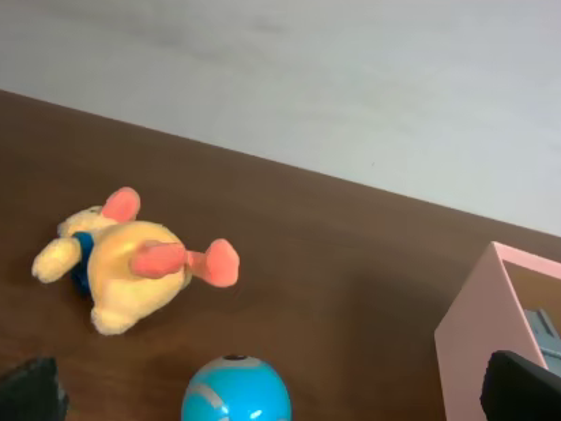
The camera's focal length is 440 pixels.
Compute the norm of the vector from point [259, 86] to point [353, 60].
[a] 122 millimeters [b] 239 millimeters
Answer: a
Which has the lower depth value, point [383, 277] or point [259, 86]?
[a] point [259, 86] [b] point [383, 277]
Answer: b
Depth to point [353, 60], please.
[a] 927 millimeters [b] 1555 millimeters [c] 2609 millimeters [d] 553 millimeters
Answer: d
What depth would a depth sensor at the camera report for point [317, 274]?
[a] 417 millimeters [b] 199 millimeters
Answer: a
